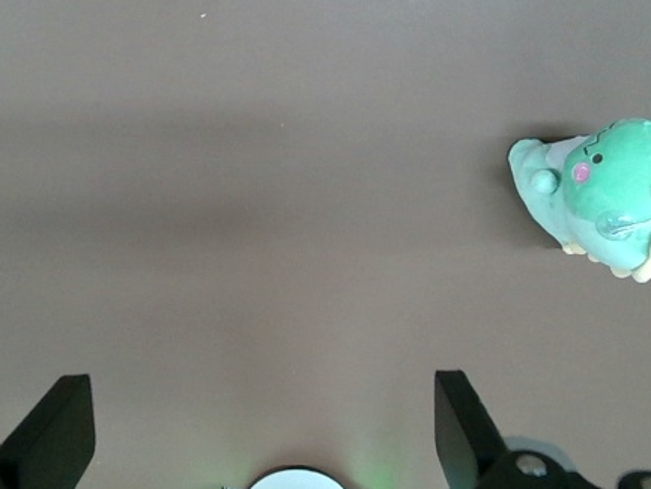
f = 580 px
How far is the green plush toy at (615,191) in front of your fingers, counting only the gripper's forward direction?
29.0 cm in the pointing direction.
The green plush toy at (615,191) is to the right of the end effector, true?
Yes
